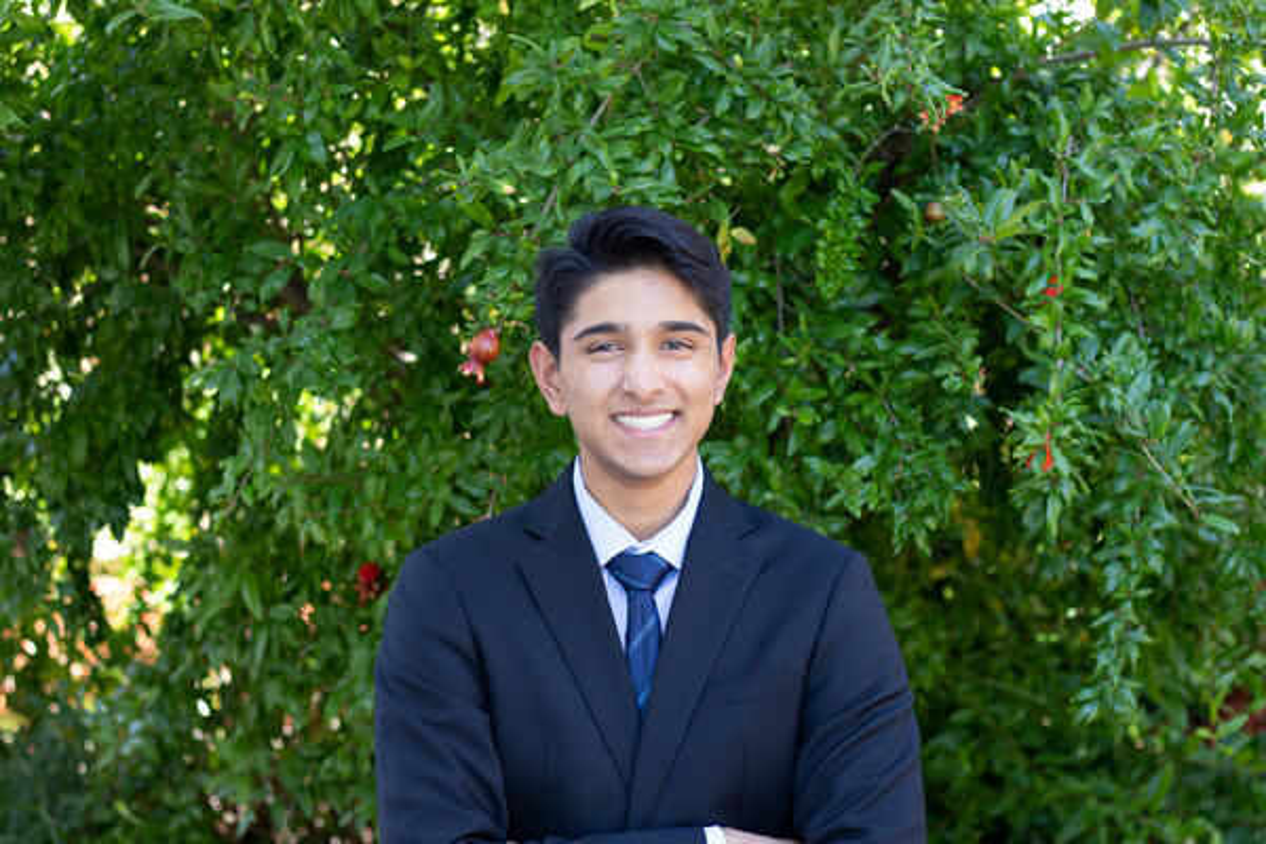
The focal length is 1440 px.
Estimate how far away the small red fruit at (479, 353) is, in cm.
248.8
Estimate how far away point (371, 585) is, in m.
3.03
